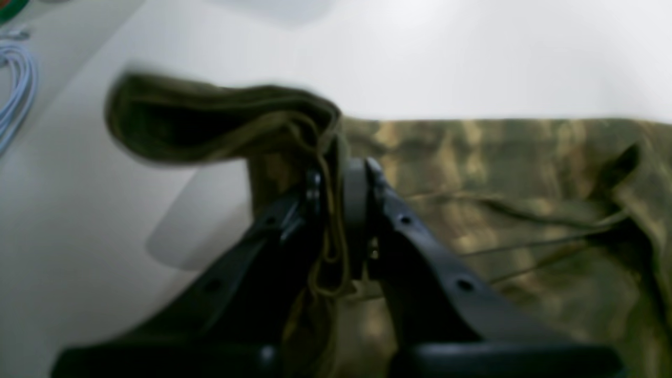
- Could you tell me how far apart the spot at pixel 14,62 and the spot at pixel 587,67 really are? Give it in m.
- It's about 0.541 m.
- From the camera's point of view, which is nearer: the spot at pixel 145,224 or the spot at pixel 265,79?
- The spot at pixel 145,224, it seems.
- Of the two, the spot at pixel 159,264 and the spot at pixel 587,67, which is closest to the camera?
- Pretty sure it's the spot at pixel 159,264.
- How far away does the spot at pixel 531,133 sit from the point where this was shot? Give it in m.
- 0.228 m from the camera.
